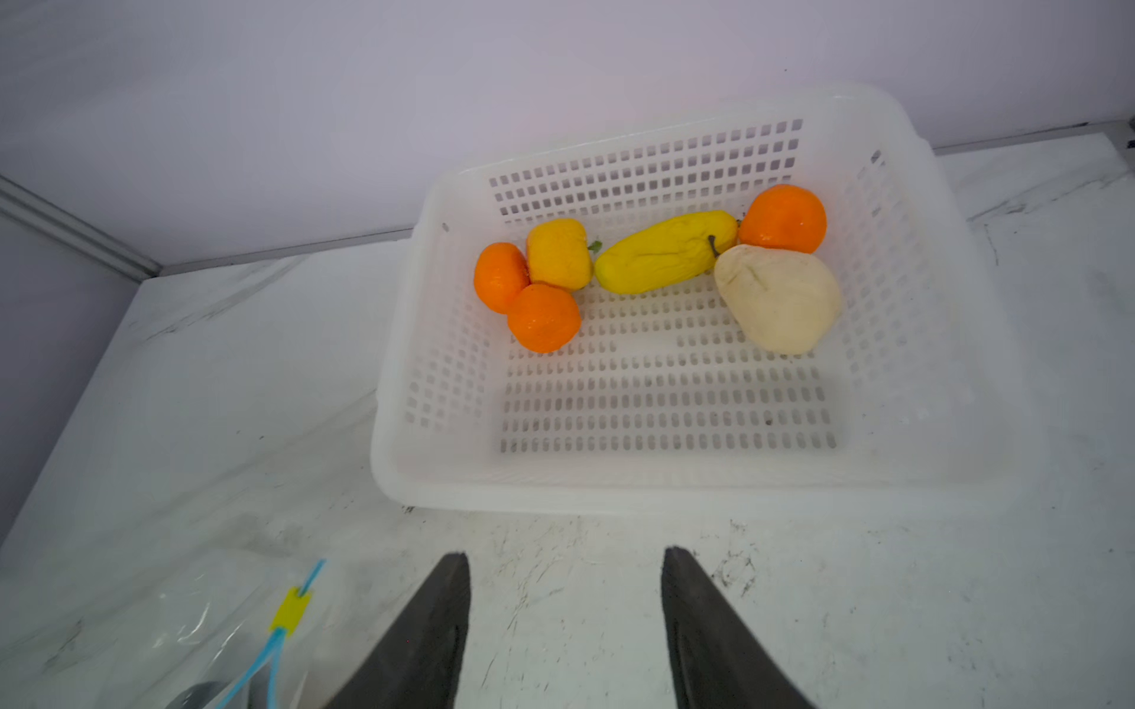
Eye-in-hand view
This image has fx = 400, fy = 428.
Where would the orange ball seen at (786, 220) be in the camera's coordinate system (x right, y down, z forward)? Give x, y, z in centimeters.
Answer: (17.0, -8.6, 30.0)
